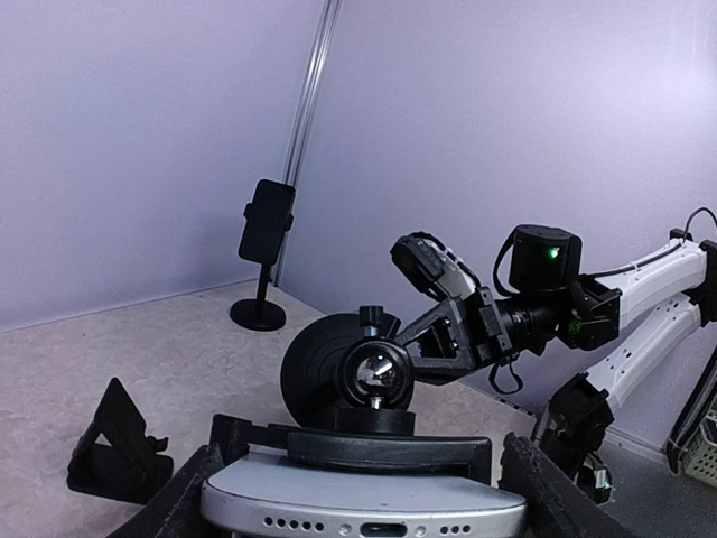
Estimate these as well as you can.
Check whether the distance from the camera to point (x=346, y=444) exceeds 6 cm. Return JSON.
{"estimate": true}

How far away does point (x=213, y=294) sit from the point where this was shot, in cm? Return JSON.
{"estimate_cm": 81.5}

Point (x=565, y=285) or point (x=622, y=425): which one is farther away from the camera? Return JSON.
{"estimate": "point (x=622, y=425)"}

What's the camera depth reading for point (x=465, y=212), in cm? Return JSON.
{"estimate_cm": 74.8}

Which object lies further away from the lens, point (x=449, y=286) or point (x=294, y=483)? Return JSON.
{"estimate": "point (x=449, y=286)"}

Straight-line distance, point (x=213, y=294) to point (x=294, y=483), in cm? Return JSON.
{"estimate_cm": 79.7}

